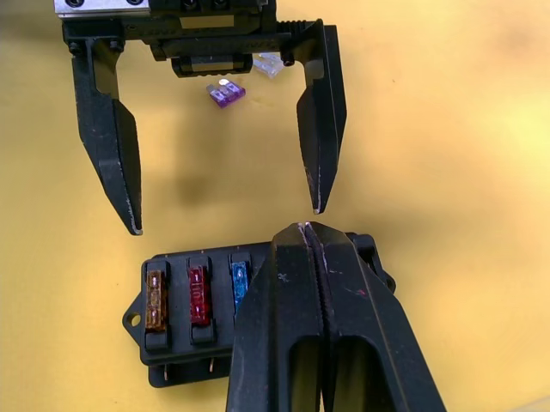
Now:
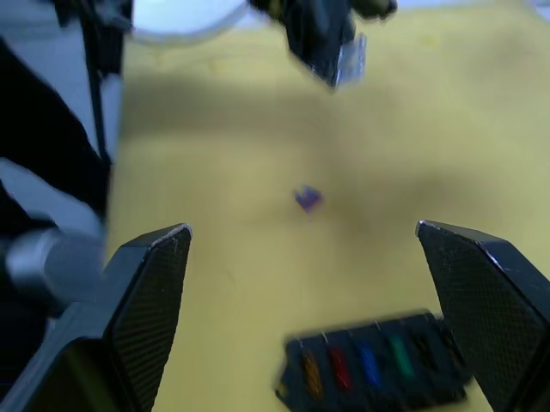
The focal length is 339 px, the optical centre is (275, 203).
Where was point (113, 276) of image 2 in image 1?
on the gripper
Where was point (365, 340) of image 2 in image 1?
[247, 261]
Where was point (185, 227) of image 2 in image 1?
on the gripper
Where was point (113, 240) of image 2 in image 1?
out of view
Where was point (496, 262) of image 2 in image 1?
on the gripper
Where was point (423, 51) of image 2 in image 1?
out of view
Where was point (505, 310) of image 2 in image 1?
on the gripper
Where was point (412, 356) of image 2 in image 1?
hidden
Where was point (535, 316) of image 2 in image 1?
on the gripper
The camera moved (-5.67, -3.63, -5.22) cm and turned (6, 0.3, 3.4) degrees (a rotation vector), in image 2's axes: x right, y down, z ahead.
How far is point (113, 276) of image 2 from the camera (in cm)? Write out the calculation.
In image 1: it moves with the camera, so can't triangulate
Depth by eye ≈ 6.5 cm
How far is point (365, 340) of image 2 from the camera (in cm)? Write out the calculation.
In image 1: (247, 261)
Lens distortion: small
Corrected for the turn = (247, 261) rotated by (-6, -0.3, -3.4) degrees = (249, 300)
Shift in x = 249 − 365 = -116 px
Pixels from centre = 249 − 275 = -26 px
Depth = (focal length × move right − pixels from centre × move ahead) / shift = (339 × (-5.67) − (-26) × (-5.22)) / (-116) = (-1922.13 − 135.72) / (-116) = -2057.85 / (-116) = 17.7 cm
